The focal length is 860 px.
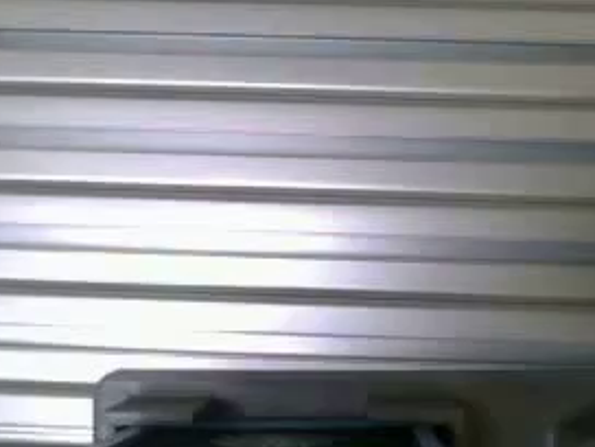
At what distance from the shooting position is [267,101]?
0.345m

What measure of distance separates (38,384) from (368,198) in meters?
0.150

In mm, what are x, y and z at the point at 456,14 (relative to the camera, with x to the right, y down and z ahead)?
(63, -83, 342)

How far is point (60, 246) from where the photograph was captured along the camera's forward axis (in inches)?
13.71

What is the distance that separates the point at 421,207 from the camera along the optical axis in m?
0.338

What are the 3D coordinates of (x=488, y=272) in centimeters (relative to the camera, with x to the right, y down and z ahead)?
(7.5, 1.9, 33.4)

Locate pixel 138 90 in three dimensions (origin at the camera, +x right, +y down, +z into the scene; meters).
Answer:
(-0.063, -0.053, 0.351)

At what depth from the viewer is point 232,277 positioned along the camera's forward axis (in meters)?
0.341

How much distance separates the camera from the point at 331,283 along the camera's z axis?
338mm

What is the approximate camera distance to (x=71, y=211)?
1.143 feet

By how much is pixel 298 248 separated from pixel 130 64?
0.328 ft

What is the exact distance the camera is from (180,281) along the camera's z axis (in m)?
0.343

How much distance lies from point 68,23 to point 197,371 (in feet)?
0.488

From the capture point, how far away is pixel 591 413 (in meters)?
0.321

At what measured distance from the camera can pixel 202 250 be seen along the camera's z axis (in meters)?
0.343

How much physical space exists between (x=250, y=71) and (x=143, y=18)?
4.8cm

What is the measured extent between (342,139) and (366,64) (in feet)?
0.102

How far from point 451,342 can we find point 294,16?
0.470ft
